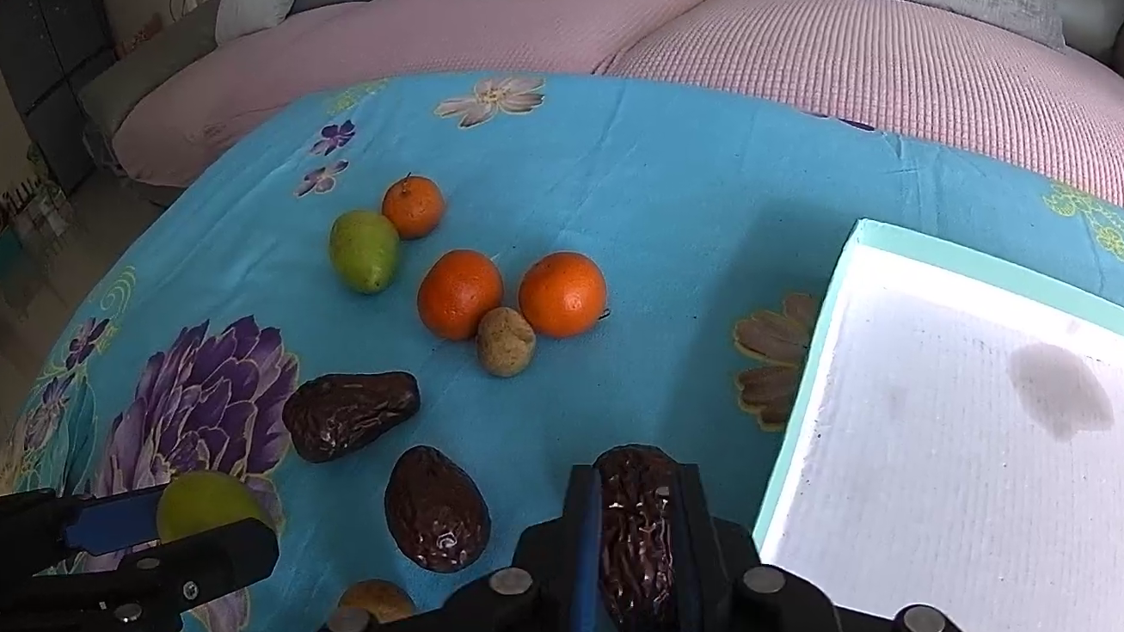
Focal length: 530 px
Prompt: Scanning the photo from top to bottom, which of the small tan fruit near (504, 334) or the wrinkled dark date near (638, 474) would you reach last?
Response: The wrinkled dark date.

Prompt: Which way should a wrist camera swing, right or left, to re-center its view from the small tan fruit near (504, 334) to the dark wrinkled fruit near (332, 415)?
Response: Left.

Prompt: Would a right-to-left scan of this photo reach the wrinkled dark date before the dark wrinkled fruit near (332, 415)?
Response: Yes.

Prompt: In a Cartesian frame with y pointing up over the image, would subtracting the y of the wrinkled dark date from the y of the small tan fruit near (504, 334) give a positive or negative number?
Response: Positive.

